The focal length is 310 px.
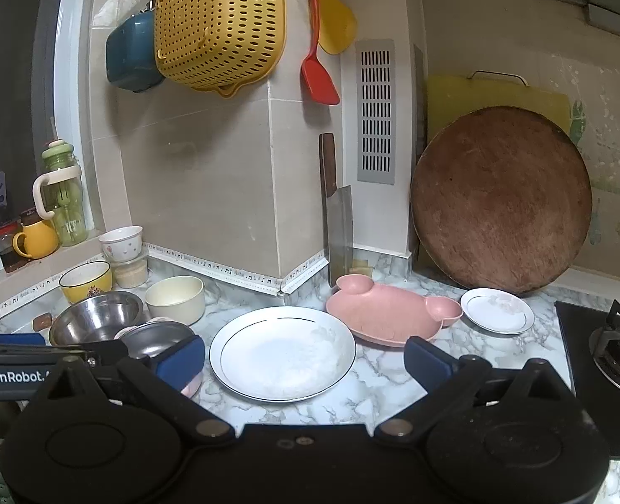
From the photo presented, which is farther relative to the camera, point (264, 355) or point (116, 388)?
point (264, 355)

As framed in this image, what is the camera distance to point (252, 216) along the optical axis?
1.618ft

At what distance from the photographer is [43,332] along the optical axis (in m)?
0.457

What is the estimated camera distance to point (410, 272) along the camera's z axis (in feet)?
2.197

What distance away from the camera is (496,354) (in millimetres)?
411

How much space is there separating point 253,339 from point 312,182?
28.5 centimetres

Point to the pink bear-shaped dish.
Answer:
(390, 313)

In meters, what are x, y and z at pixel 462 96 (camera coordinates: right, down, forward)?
(0.322, -0.330, 0.542)

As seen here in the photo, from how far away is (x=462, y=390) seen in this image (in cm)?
6.9

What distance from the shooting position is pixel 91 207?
2.230 feet

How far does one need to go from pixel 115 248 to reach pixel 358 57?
65.0cm

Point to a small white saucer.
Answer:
(497,311)

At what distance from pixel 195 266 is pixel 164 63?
1.300ft

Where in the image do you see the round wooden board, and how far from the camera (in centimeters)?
(501, 202), 49.7 centimeters

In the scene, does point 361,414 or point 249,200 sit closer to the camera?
point 361,414

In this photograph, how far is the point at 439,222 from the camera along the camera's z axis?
0.571 meters

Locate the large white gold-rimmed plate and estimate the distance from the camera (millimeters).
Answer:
[282,353], 436 millimeters

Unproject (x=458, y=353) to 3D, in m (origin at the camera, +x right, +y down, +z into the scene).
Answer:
(0.229, 0.154, 0.424)

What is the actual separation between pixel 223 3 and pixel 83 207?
658 mm

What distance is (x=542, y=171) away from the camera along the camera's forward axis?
1.420 ft

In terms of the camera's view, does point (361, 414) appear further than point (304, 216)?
No
